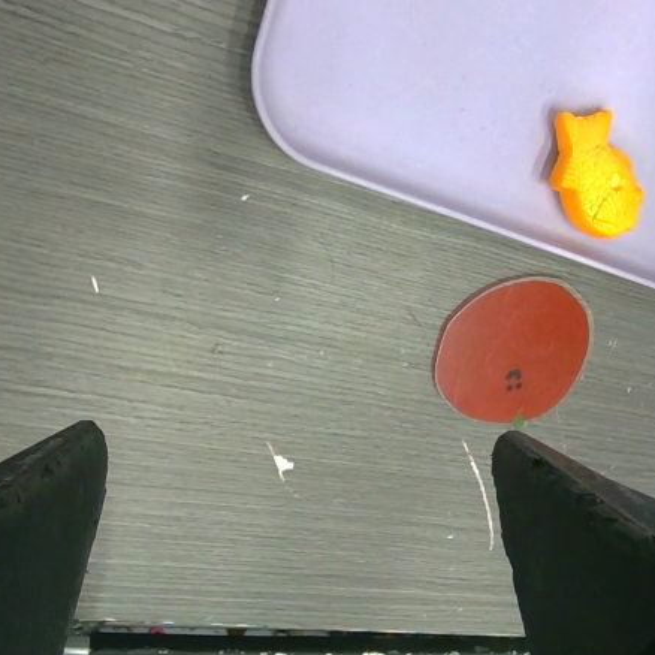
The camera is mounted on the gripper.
Prompt: Could the gripper sweep through the whole left half of the photo and hit the fish-shaped sweet?
A. yes
B. no
Response: B

Prompt: To slip past the fish-shaped sweet without contact, should the gripper travel along the right or left part of the frame?
A. right
B. left
Response: B

